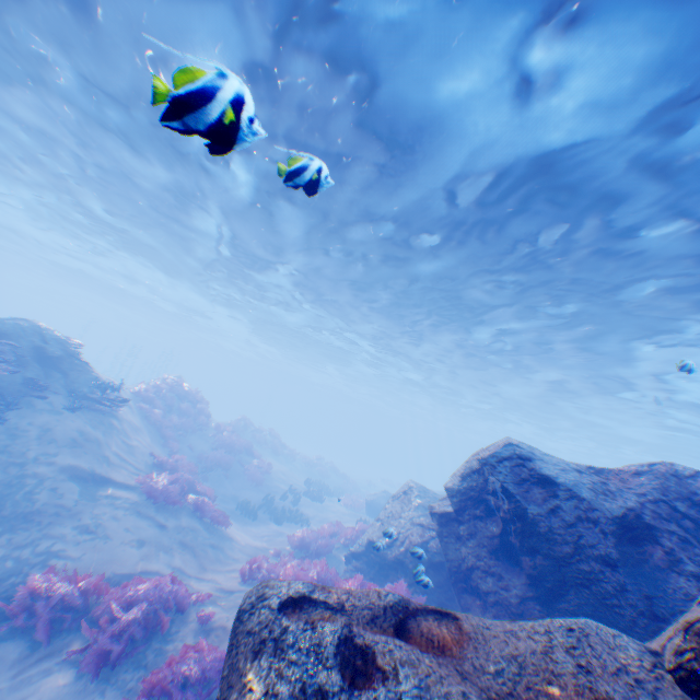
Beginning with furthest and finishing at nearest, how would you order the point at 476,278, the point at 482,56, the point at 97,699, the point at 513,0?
the point at 476,278 → the point at 482,56 → the point at 513,0 → the point at 97,699

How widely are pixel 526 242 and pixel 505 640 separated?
494 inches

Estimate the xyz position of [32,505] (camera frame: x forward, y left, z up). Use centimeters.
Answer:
(851, 772, -379)

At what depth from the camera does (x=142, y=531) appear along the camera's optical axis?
958 centimetres

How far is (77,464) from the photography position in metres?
10.2

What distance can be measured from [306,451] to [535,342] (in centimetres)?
4382

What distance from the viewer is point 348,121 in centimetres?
1008

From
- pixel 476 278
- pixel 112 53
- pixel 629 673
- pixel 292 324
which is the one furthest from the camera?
pixel 292 324

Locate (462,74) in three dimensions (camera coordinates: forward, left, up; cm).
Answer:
(795, -255, 625)

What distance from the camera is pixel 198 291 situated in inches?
1303

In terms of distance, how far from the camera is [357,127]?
1016 cm

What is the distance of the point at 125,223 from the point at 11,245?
28.8m

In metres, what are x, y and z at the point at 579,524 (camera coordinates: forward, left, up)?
(5.41, -3.54, -2.70)

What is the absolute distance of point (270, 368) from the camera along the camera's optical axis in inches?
2931

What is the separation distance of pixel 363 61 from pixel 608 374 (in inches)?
877

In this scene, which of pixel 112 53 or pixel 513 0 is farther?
pixel 112 53

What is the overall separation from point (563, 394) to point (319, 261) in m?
22.7

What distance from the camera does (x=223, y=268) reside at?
2495 centimetres

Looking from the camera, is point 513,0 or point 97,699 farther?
point 513,0

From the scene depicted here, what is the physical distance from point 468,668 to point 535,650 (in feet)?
1.84

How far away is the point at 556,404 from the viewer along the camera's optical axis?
31.9 metres

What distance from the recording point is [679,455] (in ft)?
118

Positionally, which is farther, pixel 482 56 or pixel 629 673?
pixel 482 56
